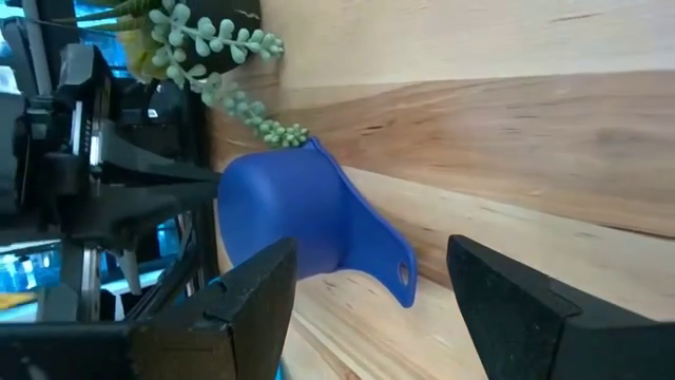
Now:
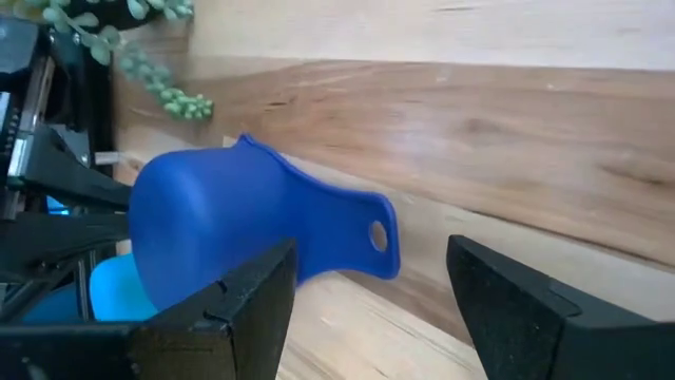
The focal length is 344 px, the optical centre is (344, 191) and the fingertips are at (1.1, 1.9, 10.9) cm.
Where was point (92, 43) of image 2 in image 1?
[202, 90]
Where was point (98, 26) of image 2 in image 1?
[206, 74]
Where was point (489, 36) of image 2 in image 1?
[622, 41]
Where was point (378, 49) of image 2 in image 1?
[484, 66]
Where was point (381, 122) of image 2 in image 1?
[492, 140]
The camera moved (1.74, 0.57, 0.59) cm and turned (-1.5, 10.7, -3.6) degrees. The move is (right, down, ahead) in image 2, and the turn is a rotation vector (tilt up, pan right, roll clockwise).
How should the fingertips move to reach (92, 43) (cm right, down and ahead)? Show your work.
Same point in image 1: (202, 90)
Lens distortion: small, but there's too little parallax to triangulate reliably
Depth by eye ~ 21.2 cm
Right of the camera ~ -15.7 cm
Down from the camera ~ -9.2 cm
From the fingertips = (right, down, depth) - fingertips = (-15.7, -9.2, 21.2) - (1.1, 1.9, 10.9) = (-16.8, -11.1, 10.3) cm
Would the fingertips close on that exact spot? no
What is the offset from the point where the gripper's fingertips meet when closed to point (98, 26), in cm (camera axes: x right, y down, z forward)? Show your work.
Same point in image 1: (206, 74)
Lens distortion: small, but there's too little parallax to triangulate reliably
Depth by eye ~ 20.7 cm
Right of the camera ~ -15.0 cm
Down from the camera ~ -10.0 cm
From the fingertips = (right, down, depth) - fingertips = (-15.0, -10.0, 20.7) - (1.1, 1.9, 10.9) = (-16.1, -11.9, 9.8) cm
Would the fingertips close on that exact spot? no
